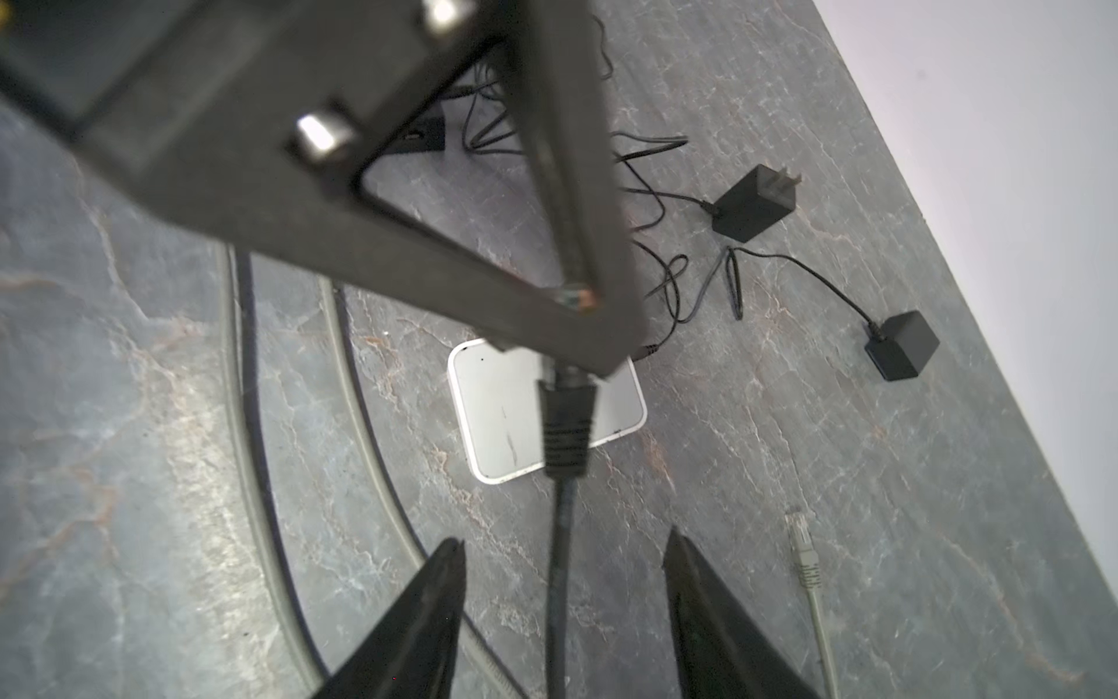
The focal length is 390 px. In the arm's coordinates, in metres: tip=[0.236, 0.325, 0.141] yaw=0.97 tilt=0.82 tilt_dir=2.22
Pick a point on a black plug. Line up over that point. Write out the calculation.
Black plug: pixel (566, 424)
Spot straight below the gripper: (485, 508)
Gap right in the picture ≈ -0.003 m
Gap up in the picture ≈ 0.029 m
Picture right, in the arm's axes = (cos(yaw), sin(yaw)) = (cos(0.97), sin(0.97)) = (0.565, 0.825)
Picture up, in the arm's axes = (-sin(yaw), cos(yaw)) = (-0.825, 0.565)
Move = gap right × picture right + gap up × picture up = -0.003 × (0.565, 0.825) + 0.029 × (-0.825, 0.565) = (-0.026, 0.014) m
Goal = tip + move = (0.236, 0.325) + (-0.026, 0.014) = (0.210, 0.339) m
Length of the move = √((-0.026)² + 0.014²) = 0.030 m
Lined up before the move (within 0.02 m)? 0.030 ≥ 0.02, so no
